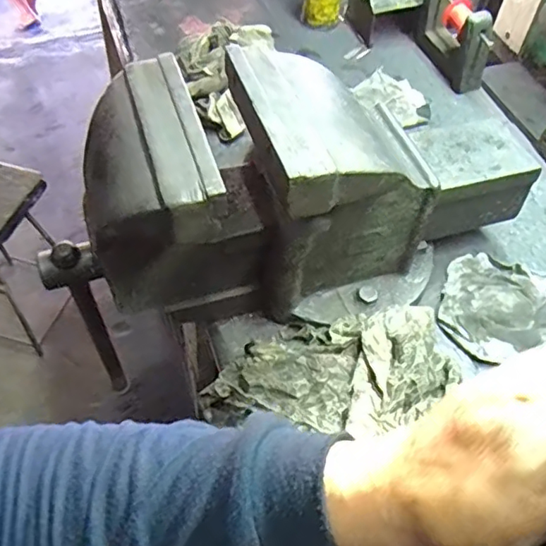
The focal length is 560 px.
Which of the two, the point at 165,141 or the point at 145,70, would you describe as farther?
the point at 145,70

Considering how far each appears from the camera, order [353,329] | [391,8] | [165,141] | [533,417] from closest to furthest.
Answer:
[533,417], [165,141], [353,329], [391,8]

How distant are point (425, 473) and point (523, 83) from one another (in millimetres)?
1252

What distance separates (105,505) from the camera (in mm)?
256

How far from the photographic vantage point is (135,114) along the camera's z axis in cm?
50.0

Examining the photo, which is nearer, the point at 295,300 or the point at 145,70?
the point at 145,70

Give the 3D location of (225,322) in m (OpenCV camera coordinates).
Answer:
(-0.057, 0.059, 0.675)

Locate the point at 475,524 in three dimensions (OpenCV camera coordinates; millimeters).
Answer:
(66, 82, 180)

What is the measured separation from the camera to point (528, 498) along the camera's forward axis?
0.569 ft

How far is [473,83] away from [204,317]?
0.651 m

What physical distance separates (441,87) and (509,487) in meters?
0.929

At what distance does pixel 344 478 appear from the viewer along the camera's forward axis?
0.719 ft

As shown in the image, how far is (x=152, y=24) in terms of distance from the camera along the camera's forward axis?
107.1 centimetres

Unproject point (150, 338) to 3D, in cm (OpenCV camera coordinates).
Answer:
(-35.0, 18.7, 163.0)

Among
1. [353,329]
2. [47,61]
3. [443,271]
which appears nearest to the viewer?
[353,329]

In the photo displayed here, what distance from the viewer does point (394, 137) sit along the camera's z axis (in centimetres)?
62.7

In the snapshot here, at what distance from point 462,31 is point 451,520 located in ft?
2.919

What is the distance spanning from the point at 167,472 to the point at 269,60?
0.439 meters

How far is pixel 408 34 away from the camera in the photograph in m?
1.065

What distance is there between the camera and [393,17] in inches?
41.67

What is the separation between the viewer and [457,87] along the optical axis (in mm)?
953

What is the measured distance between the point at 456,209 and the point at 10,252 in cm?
132.7

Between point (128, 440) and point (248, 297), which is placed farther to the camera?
point (248, 297)
